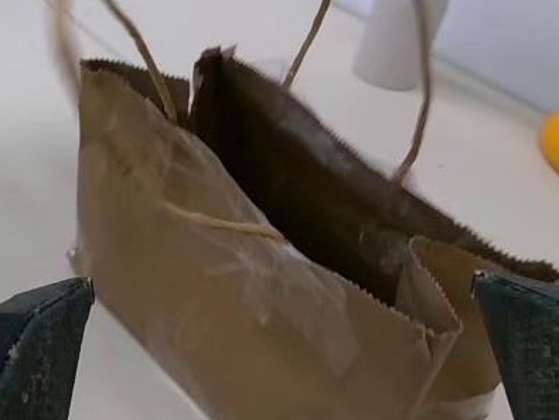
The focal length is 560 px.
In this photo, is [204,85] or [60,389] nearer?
[60,389]

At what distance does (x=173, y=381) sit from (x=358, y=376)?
0.122 meters

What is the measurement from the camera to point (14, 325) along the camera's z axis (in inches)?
2.77

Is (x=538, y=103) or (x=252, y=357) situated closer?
(x=252, y=357)

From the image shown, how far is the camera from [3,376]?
0.062 metres

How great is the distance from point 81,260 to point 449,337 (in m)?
0.208

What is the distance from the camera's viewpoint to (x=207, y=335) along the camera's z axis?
0.772 feet

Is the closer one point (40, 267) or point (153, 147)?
point (153, 147)

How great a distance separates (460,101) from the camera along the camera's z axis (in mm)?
670

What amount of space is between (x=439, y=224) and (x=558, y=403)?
0.130 m

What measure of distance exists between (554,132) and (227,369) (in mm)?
494

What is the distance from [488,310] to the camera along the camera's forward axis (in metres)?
0.100

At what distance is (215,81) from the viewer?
25.5 cm

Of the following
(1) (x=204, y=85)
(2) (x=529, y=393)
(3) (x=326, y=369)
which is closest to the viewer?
(2) (x=529, y=393)

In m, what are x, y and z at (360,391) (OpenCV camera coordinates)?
(0.027, 0.060, 0.185)

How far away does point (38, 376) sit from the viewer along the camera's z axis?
0.234 ft

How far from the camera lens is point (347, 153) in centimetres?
22.8

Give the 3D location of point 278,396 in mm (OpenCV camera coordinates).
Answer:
(0, 74, 218)

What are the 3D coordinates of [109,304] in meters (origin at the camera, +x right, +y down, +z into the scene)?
(-0.091, 0.051, 0.291)

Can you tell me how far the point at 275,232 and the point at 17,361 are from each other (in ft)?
0.441

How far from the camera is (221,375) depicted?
240 mm

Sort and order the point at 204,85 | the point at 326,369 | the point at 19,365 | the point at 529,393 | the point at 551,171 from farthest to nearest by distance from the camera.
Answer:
the point at 551,171, the point at 204,85, the point at 326,369, the point at 529,393, the point at 19,365
